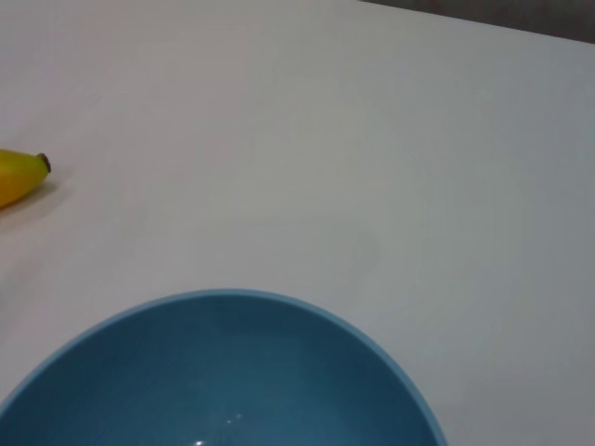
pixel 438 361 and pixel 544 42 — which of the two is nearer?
pixel 438 361

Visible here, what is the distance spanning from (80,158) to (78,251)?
0.086m

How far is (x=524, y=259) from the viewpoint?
0.984 ft

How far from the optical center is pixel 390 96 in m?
0.413

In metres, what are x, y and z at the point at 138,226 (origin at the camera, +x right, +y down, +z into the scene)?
(-0.096, 0.001, 0.328)

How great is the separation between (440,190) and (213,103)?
0.180 metres

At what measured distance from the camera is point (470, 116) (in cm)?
39.2

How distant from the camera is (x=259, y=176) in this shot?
35.5 centimetres

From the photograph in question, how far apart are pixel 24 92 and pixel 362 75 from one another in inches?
10.16

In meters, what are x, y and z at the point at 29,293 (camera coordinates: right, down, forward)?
(-0.143, 0.036, 0.296)

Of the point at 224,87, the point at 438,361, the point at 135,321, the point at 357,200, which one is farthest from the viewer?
the point at 224,87

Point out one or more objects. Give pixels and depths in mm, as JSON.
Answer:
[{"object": "bowl", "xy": [224, 373], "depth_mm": 231}]

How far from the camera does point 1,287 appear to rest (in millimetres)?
299

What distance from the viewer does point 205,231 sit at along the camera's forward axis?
32.2 centimetres

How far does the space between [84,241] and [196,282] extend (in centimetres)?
7.5

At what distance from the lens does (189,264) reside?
0.305m

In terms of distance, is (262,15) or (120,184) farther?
(262,15)

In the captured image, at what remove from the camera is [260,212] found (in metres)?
0.332
